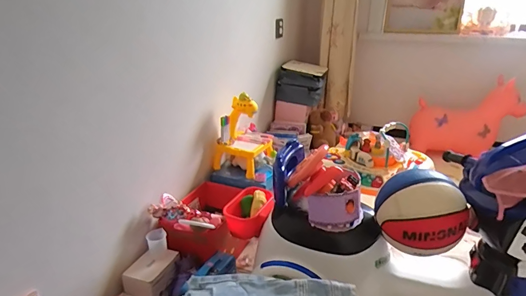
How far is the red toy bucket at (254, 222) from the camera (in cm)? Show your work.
Opposite edges: (248, 187), (248, 239)
Actual size ≈ 16.0 cm
Apparent size = 239 - 187 = 52 px
Focal length ≈ 350 px
Depth = focal length × actual size / apparent size = 350 × 16.0 / 52 = 107.7 cm
